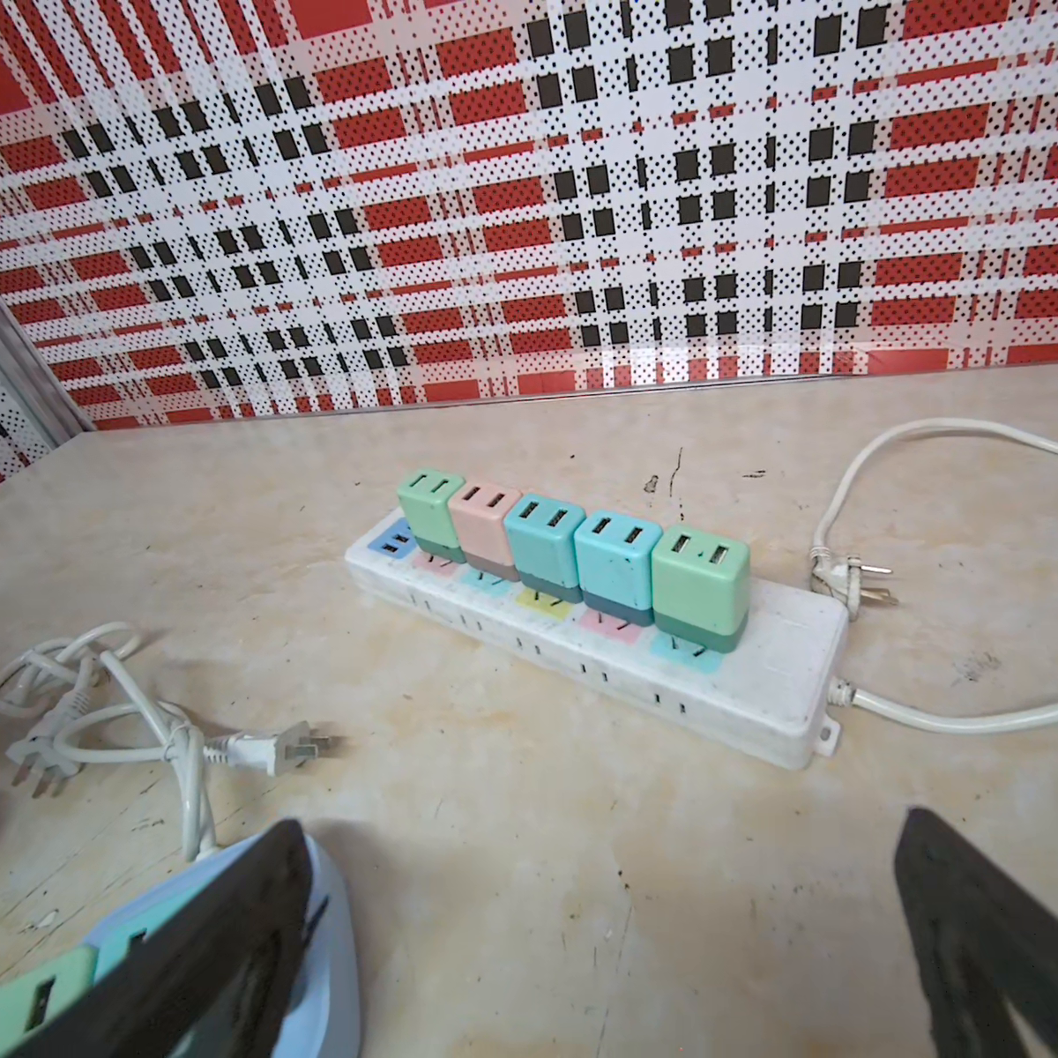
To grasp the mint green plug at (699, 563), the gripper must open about 43mm.
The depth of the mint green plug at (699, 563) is 258mm.
